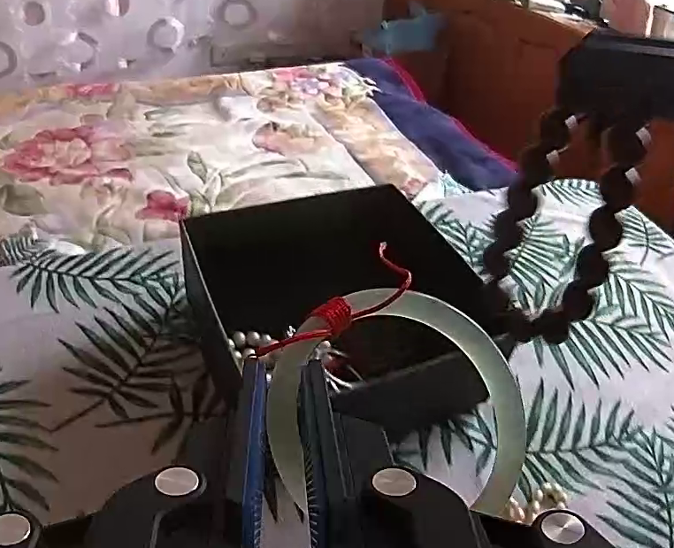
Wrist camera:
<question>Give me the depth of the surface at (88, 293). [m] Digits only.</question>
<answer>0.297</answer>
<question>Determine the additional camera distance of the surface at (672, 169) over the surface at (88, 509). [m] Digits only.</question>
<answer>0.992</answer>
<question>Could you work out the distance between the surface at (618, 480) and the surface at (88, 509) in m? Digits only.</question>
<answer>0.252</answer>
<question>What is the direct line distance between the surface at (672, 169) and the surface at (88, 293) in m? Digits only.</question>
<answer>1.380</answer>
<question>How far does the surface at (394, 44) lie from the point of view of this shot in m? Digits only.</question>
<answer>1.748</answer>
<question>How much distance separates the camera from the surface at (214, 54) in m? Digits only.</question>
<answer>1.960</answer>
